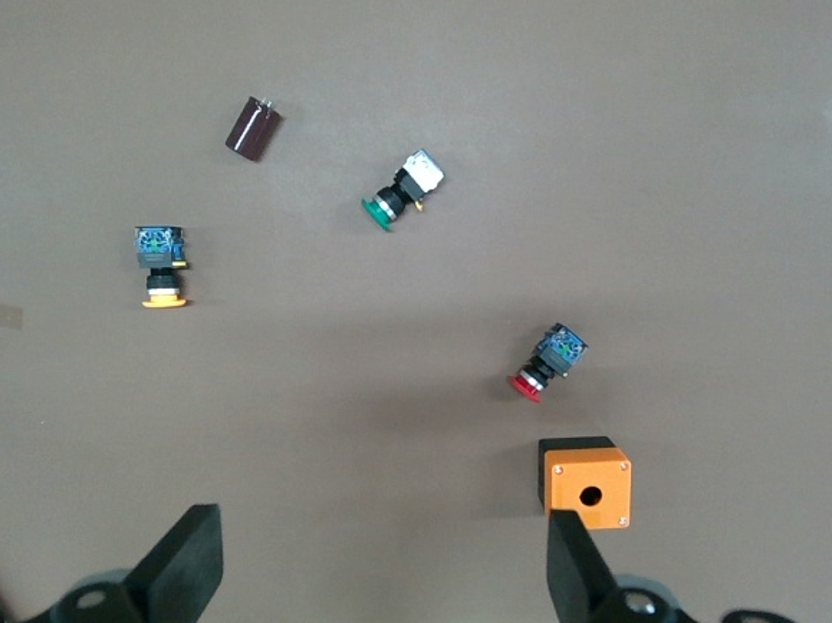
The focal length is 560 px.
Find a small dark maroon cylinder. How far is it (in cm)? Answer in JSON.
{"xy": [257, 121], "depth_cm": 50.8}
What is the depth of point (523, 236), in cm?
55.4
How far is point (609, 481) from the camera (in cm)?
53.5
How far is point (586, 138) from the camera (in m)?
0.537
